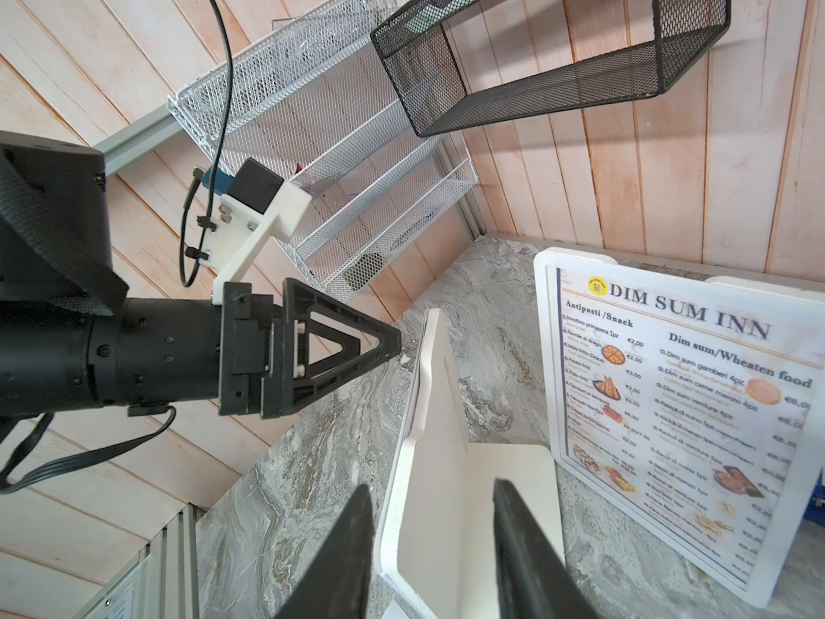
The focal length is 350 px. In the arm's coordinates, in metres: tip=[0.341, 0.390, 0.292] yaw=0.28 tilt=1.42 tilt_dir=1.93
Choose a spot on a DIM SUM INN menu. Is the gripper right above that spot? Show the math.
DIM SUM INN menu: pixel (702, 379)
Where the gripper would land: below the picture
Gap right in the picture ≈ 0.113 m
Gap up in the picture ≈ 0.091 m
Picture right, in the arm's axes = (cos(yaw), sin(yaw)) = (cos(0.28), sin(0.28)) = (0.961, 0.276)
Picture up, in the arm's axes = (-sin(yaw), cos(yaw)) = (-0.276, 0.961)
Move = gap right * picture right + gap up * picture up = 0.113 * (0.961, 0.276) + 0.091 * (-0.276, 0.961) = (0.083, 0.119) m
New position = tip + move = (0.341, 0.390) + (0.083, 0.119) = (0.424, 0.509) m
Distance to move = sqrt(0.083^2 + 0.119^2) = 0.145 m
Lined up (within 0.02 m)? 0.145 >= 0.02, so no
